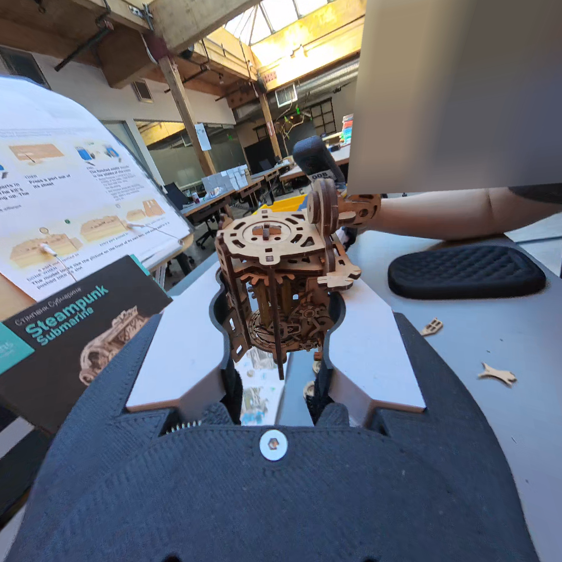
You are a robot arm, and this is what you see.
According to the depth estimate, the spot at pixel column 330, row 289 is 98 mm from the camera.
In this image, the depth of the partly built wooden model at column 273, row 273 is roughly 101 mm.
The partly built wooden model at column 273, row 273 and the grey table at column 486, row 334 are 296 mm apart.
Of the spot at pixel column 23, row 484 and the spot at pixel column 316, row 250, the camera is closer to the spot at pixel column 316, row 250.
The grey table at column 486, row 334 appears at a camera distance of 268 mm.
